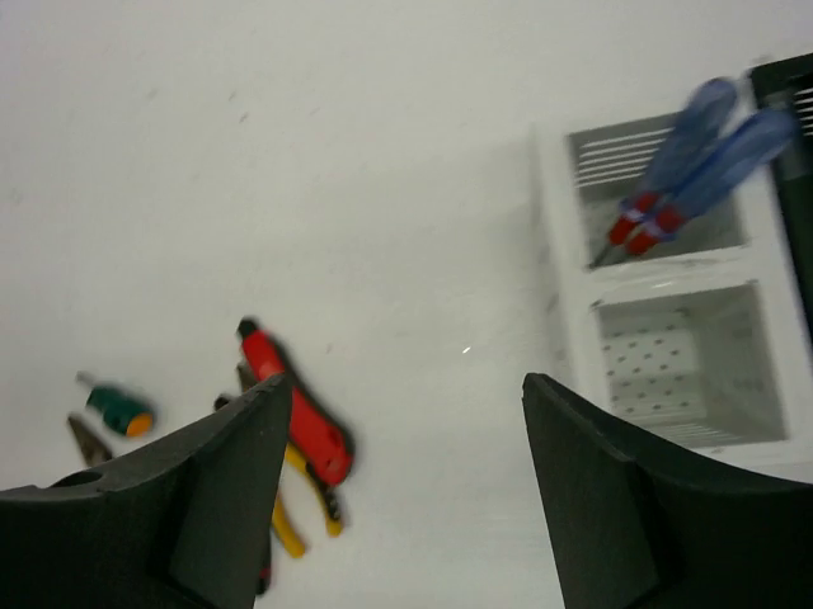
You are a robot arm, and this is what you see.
the green-handled screwdriver near (x=128, y=415) along-axis offset from fingertips (m): 0.130
the green-handled screwdriver near (x=128, y=415) sideways distance from gripper (m): 0.235 left
